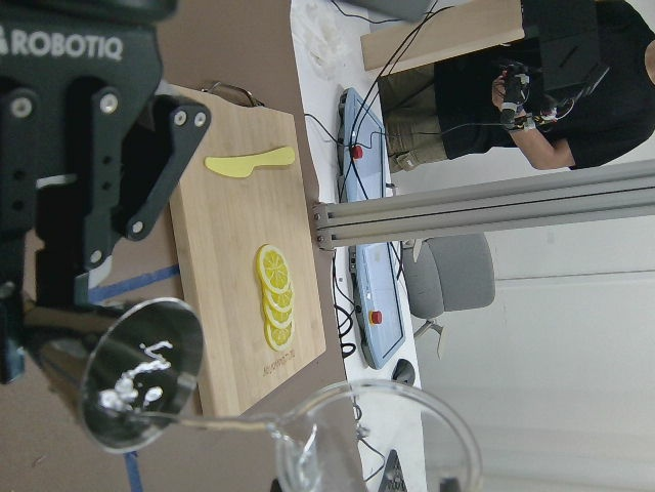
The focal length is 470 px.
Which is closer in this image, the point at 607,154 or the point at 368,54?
the point at 368,54

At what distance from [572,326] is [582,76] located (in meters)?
1.654

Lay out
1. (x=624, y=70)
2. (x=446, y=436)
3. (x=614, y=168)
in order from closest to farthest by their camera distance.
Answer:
1. (x=446, y=436)
2. (x=614, y=168)
3. (x=624, y=70)

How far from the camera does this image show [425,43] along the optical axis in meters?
1.205

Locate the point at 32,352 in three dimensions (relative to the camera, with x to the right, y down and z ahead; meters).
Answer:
(-0.096, 0.035, 0.153)

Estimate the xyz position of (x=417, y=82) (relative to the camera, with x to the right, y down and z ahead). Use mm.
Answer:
(290, -532, 1557)

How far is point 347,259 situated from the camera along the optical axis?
1.040 meters

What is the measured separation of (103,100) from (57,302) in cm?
7.8

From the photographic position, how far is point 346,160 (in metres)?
1.028

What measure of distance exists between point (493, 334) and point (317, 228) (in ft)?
6.979

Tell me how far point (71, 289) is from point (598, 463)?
2811 millimetres

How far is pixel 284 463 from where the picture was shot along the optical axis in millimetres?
123

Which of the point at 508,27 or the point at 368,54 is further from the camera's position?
the point at 368,54

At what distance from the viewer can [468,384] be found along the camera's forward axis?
2.654 meters

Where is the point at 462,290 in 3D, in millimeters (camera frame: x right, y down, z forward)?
(628, 217, 2231)

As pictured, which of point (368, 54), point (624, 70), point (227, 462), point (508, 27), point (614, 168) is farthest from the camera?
point (624, 70)

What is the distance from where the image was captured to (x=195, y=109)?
17.5 centimetres

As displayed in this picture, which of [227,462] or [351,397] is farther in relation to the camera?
[227,462]

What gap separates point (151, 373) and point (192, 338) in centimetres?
1.9

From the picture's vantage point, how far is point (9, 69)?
11.7 centimetres

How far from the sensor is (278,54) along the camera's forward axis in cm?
65.5

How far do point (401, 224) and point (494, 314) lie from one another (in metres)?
2.081

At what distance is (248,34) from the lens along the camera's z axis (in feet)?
1.945
